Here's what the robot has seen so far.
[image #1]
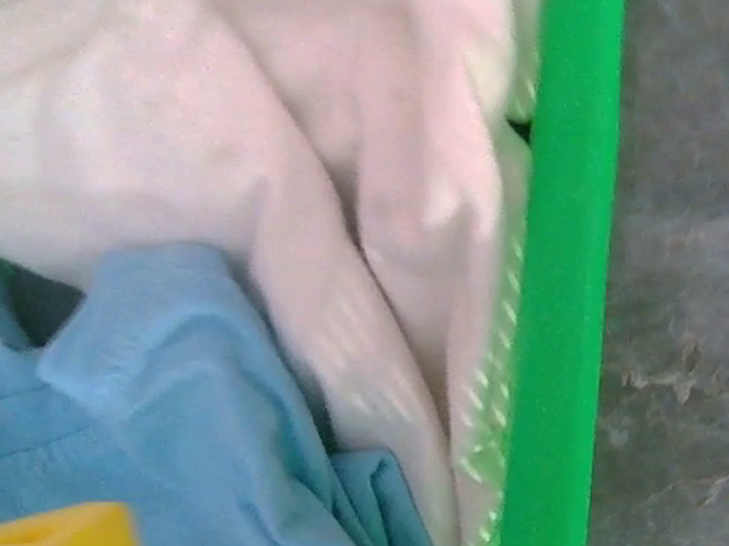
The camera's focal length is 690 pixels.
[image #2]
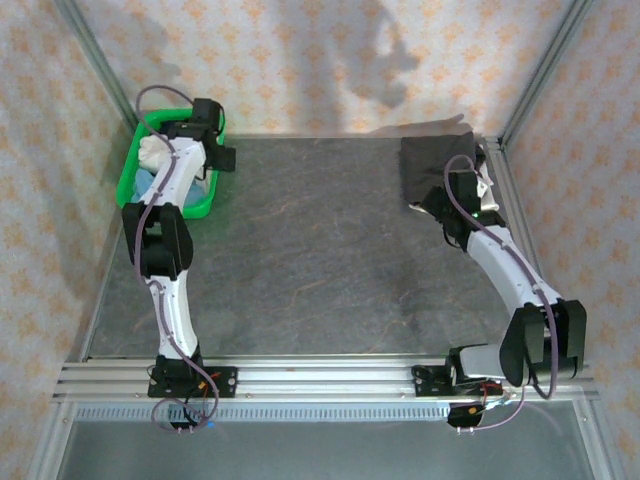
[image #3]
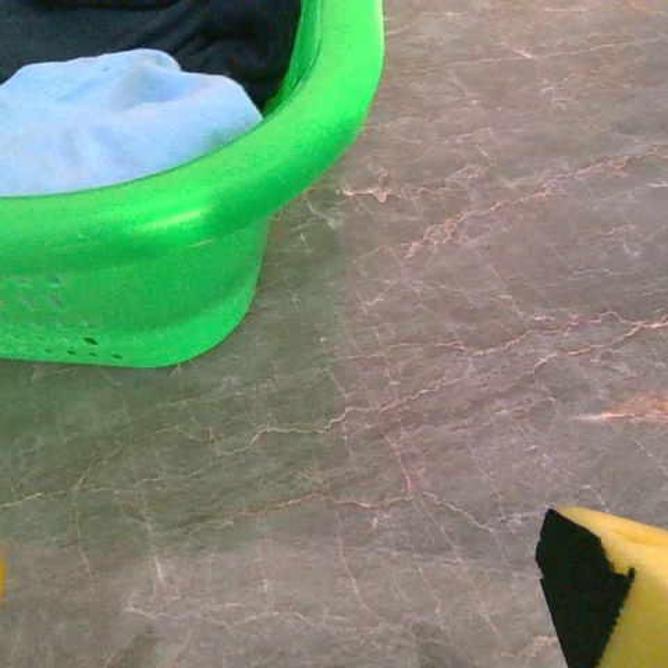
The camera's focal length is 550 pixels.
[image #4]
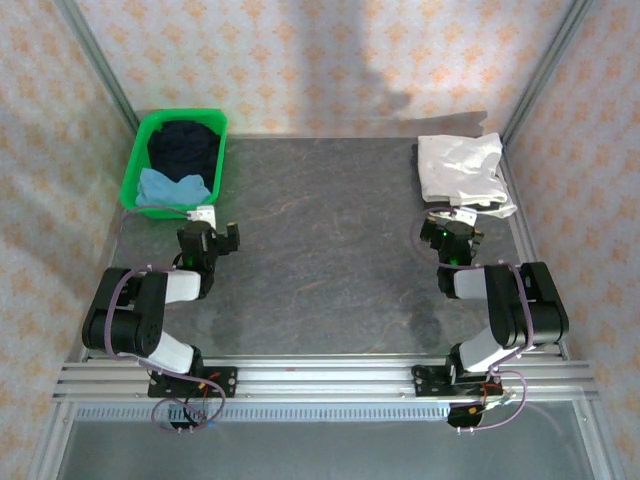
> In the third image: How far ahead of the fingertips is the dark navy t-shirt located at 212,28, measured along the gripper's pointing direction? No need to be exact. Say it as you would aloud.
two hundred eighteen millimetres
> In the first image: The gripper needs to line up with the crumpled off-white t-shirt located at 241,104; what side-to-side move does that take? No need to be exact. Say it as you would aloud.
fifty-one millimetres to the left
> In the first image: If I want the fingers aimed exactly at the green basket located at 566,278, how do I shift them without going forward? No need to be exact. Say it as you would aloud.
twenty-two millimetres to the right, then nine millimetres up
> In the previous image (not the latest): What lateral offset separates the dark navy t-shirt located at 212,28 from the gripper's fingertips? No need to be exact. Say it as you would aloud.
twenty-seven millimetres to the left
